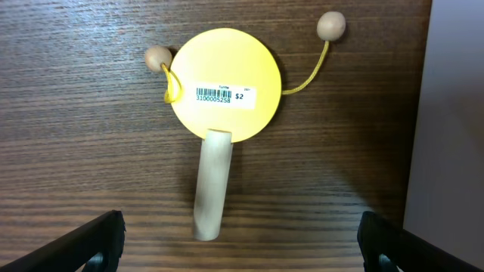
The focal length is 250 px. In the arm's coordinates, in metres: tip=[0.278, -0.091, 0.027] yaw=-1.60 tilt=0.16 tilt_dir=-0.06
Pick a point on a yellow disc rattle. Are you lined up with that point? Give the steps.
Yellow disc rattle: pixel (224, 91)
Going straight down, the gripper lands at: (240, 176)
Gap right in the image: about -0.007 m
Gap up in the image: about 0.047 m
Image right, in the arm's axes = (cos(yaw), sin(yaw)) = (cos(-1.60), sin(-1.60)) = (-0.029, -1.000)
Image up, in the arm's axes = (-sin(yaw), cos(yaw)) = (1.000, -0.029)
Move = gap right * image right + gap up * image up = -0.007 * (-0.029, -1.000) + 0.047 * (1.000, -0.029) = (0.047, 0.006) m
Goal = tip + move = (0.278, -0.091) + (0.047, 0.006) = (0.325, -0.085) m
Distance to move = sqrt(0.047^2 + 0.006^2) = 0.047 m
Lined up (within 0.02 m)? 0.047 >= 0.02, so no
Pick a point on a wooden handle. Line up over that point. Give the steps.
Wooden handle: pixel (215, 156)
Going straight down, the gripper lands at: (240, 176)
Gap right in the image: about -0.012 m
Gap up in the image: about 0.019 m
Image right, in the arm's axes = (cos(yaw), sin(yaw)) = (cos(-1.60), sin(-1.60)) = (-0.029, -1.000)
Image up, in the arm's axes = (-sin(yaw), cos(yaw)) = (1.000, -0.029)
Move = gap right * image right + gap up * image up = -0.012 * (-0.029, -1.000) + 0.019 * (1.000, -0.029) = (0.019, 0.011) m
Goal = tip + move = (0.278, -0.091) + (0.019, 0.011) = (0.297, -0.080) m
Distance to move = sqrt(0.019^2 + 0.011^2) = 0.022 m
Lined up already (within 0.02 m)? 0.022 >= 0.02, so no
